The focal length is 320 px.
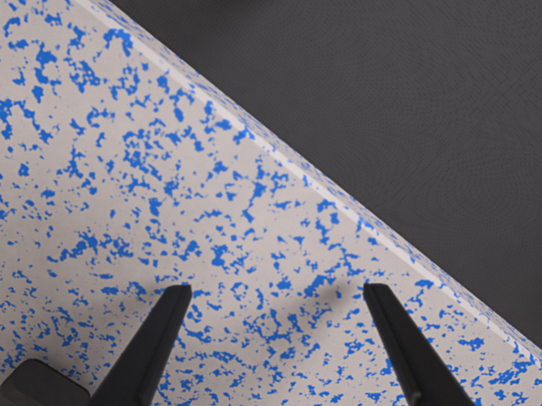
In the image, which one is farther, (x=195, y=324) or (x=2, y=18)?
(x=195, y=324)

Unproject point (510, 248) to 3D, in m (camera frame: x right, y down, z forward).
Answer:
(0.789, 0.151, 1.044)

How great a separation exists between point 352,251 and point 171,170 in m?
0.062

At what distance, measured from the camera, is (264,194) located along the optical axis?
9.7 centimetres

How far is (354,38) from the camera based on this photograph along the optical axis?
85.9cm

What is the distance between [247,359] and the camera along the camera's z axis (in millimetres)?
120

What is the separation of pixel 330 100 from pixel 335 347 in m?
0.885

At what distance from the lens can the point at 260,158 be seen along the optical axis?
0.094 m

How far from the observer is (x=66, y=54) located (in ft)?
0.284

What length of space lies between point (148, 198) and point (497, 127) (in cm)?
109.6

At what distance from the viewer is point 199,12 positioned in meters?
0.855

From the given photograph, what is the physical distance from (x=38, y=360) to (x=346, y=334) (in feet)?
0.387

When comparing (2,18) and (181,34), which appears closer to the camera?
(2,18)

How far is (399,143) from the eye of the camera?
3.105 feet

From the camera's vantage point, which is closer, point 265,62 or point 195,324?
point 195,324

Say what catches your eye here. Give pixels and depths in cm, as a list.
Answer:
- charger [33, 398]: 11.2 cm

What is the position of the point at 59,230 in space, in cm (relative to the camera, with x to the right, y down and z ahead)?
(-7.0, 0.9, 10.5)

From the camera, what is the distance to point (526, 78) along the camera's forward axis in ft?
2.860
